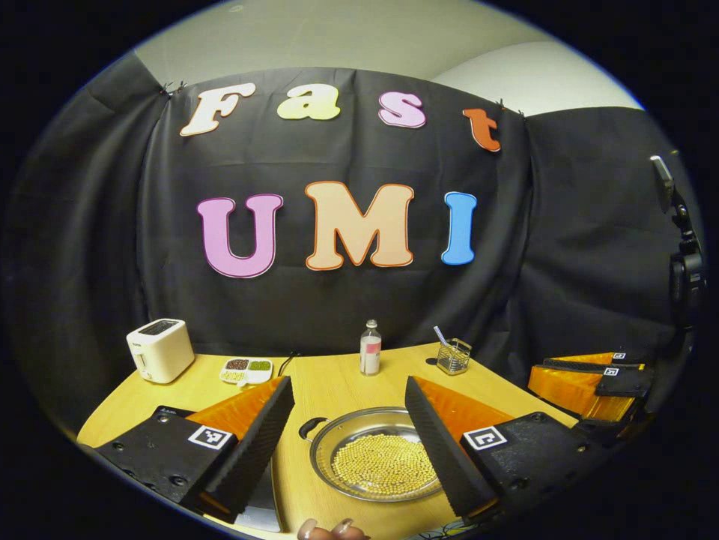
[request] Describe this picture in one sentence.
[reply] A fisheye view shows gripper jaws over a wooden table with a metal pan of small yellow pieces, a white appliance, a bottle and a small sectioned dish, in front of a black curtain with colorful letters.
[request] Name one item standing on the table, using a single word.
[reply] Bottle
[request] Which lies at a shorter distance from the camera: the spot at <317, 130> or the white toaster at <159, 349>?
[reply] Pretty sure it's the white toaster at <159, 349>.
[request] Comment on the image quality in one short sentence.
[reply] The fisheye lens bends the scene and leaves the corners black.
